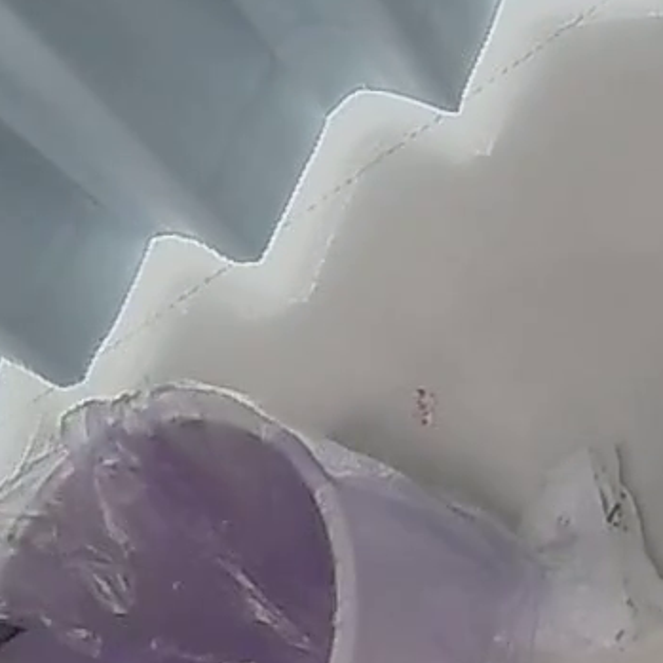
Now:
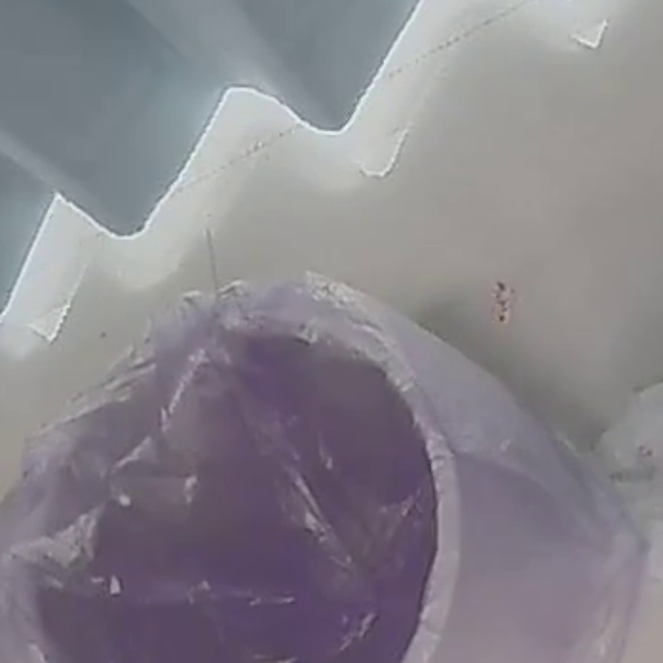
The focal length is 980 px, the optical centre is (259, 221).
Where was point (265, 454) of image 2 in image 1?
[203, 557]
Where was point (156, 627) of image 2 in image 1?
out of view
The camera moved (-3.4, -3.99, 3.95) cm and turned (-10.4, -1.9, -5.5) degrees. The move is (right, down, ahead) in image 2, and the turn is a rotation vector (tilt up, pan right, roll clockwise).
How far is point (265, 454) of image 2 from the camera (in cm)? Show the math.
Same point in image 1: (203, 557)
Lens distortion: too large to triangulate
Depth by eye ≈ 49.6 cm
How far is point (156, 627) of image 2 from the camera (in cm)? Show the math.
Same point in image 1: out of view, so can't triangulate
Depth by eye ≈ 47.4 cm
